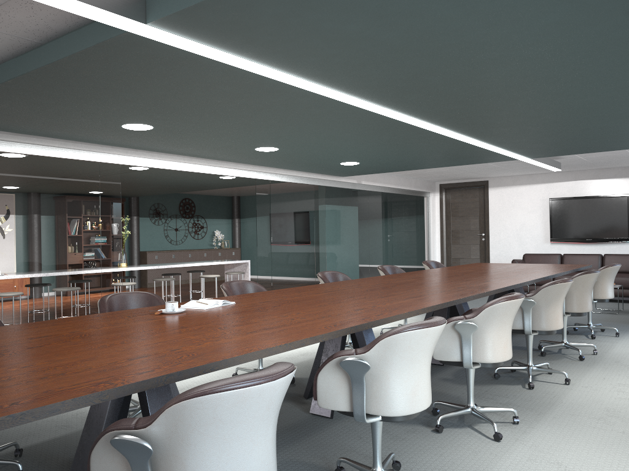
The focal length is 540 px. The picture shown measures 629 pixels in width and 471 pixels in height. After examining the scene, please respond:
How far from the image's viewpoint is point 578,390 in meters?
3.75

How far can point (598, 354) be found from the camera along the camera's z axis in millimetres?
4838

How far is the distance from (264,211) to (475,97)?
409cm

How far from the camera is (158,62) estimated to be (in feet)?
9.44

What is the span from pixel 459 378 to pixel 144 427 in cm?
325

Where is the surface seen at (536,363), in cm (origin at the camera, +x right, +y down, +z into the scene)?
(186, 107, 456)

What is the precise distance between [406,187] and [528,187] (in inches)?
89.9

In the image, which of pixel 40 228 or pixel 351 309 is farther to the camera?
pixel 40 228

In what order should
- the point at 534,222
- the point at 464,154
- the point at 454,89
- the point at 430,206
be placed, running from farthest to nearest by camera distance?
the point at 430,206 → the point at 534,222 → the point at 464,154 → the point at 454,89

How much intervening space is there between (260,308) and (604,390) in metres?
2.51

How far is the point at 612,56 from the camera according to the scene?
2.92 metres

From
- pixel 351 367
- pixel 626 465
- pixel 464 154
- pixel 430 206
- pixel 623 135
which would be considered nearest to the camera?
pixel 351 367

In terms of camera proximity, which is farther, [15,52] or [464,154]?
[464,154]

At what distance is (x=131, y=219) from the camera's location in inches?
481

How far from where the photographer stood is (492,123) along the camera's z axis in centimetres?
464

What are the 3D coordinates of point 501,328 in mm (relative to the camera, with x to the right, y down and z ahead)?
(1004, 499, 2923)

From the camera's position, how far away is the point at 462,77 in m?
3.26

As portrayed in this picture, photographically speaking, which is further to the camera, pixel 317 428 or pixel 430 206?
pixel 430 206

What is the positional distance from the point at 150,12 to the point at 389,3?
102cm

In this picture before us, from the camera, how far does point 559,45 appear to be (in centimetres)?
272

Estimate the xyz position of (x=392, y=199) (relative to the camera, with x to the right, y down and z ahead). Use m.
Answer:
(1.45, -0.67, 10.16)

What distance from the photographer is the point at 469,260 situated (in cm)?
1107

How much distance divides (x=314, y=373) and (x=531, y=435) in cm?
136
